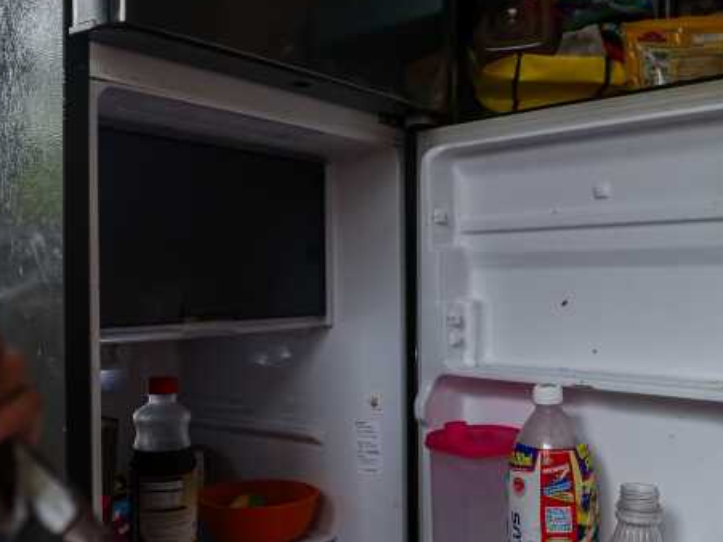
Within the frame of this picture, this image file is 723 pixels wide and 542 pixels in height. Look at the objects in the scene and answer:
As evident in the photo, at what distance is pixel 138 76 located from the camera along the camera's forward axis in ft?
2.56

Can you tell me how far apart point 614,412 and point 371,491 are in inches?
16.3

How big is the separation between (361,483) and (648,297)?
21.5 inches

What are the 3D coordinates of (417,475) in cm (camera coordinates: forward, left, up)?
(118, -9, -32)

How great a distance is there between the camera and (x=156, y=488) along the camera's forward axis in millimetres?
1028

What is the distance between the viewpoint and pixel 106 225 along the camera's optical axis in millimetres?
970

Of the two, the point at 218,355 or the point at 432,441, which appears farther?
the point at 218,355

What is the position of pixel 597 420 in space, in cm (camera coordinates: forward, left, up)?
(106, -33, -21)

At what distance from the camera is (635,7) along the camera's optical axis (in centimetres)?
130

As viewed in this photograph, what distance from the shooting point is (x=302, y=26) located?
87 centimetres

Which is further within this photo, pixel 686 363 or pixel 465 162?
pixel 465 162

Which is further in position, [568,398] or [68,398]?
[568,398]

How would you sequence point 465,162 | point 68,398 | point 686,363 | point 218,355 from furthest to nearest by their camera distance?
point 218,355 > point 465,162 > point 686,363 > point 68,398

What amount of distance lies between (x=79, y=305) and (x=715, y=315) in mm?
726

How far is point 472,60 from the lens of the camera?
1226mm

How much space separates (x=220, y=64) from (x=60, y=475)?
59 centimetres

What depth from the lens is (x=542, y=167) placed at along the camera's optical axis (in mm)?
1068

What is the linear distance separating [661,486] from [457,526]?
11.6 inches

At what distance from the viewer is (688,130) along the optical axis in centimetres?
94

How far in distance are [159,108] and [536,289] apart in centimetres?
56

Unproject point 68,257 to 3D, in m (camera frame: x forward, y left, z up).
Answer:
(0.72, 0.27, 0.01)

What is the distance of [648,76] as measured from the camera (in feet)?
3.75

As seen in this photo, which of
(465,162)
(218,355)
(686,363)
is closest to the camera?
(686,363)
